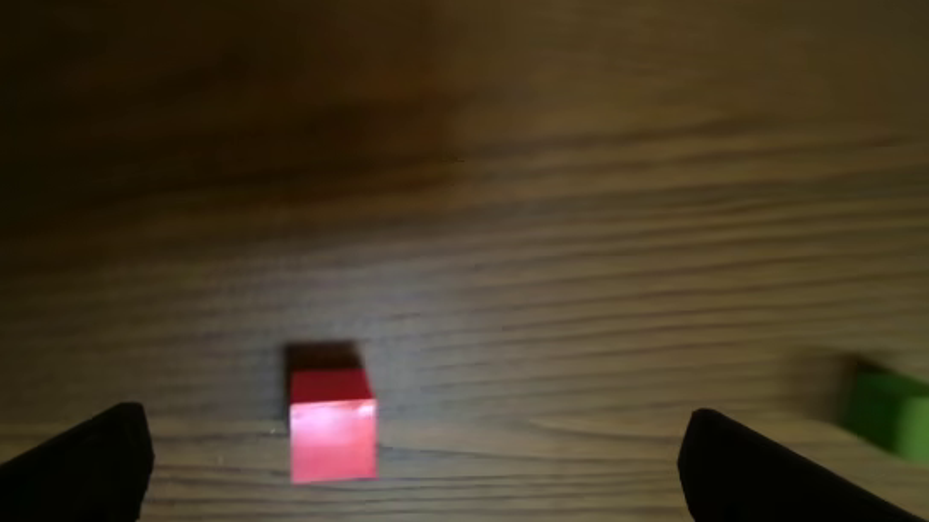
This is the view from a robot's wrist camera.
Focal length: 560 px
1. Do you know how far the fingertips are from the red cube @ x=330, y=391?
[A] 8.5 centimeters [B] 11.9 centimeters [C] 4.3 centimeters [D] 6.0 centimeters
[A] 8.5 centimeters
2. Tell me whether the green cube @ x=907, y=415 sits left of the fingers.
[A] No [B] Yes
[A] No
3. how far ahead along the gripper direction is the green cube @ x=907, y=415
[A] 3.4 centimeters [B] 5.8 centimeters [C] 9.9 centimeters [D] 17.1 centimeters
[C] 9.9 centimeters
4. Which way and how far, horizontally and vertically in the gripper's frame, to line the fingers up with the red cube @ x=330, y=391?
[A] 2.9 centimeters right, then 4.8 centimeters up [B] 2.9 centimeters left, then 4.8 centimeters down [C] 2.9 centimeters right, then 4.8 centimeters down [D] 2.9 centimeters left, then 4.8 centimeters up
[B] 2.9 centimeters left, then 4.8 centimeters down
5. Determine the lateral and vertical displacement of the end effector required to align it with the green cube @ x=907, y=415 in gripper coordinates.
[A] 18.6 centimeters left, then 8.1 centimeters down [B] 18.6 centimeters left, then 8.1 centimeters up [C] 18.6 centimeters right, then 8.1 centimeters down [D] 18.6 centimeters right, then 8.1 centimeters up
[C] 18.6 centimeters right, then 8.1 centimeters down
